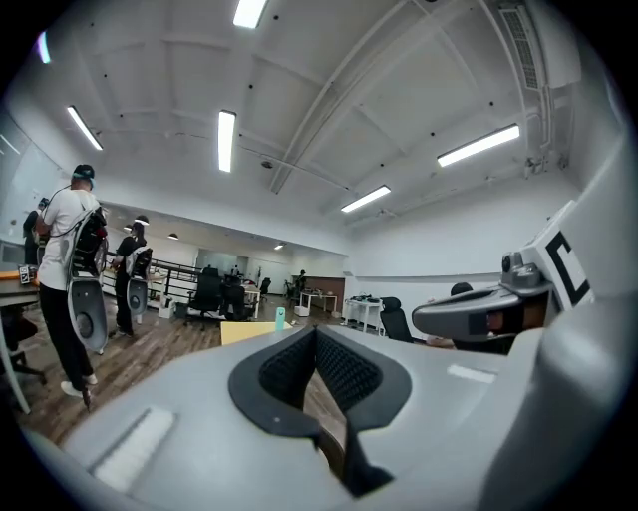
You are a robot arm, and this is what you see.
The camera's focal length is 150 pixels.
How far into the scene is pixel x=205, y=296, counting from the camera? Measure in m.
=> Approx. 2.64 m
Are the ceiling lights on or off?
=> The ceiling lights are on.
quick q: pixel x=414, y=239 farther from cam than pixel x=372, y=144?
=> Yes
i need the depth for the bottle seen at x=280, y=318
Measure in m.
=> Approx. 1.04 m
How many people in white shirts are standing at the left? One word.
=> One
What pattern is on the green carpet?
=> No green carpet; the floor is brown wood-look.
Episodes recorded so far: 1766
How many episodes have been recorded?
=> 1766 episodes have been recorded so far.
